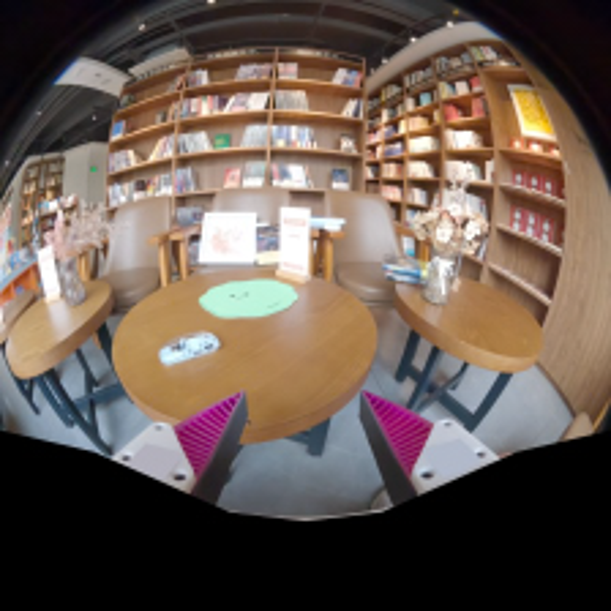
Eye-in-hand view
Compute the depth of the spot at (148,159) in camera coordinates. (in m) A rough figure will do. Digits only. 1.70
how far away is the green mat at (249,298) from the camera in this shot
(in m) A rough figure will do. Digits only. 0.59
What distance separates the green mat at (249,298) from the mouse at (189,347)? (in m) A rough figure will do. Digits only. 0.24
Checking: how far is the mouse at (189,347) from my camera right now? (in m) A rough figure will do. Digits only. 0.37
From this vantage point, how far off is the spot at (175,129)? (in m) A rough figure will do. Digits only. 1.43
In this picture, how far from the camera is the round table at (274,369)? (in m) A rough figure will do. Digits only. 0.37
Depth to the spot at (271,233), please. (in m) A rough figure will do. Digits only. 1.21
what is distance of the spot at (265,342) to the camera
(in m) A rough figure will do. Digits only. 0.44
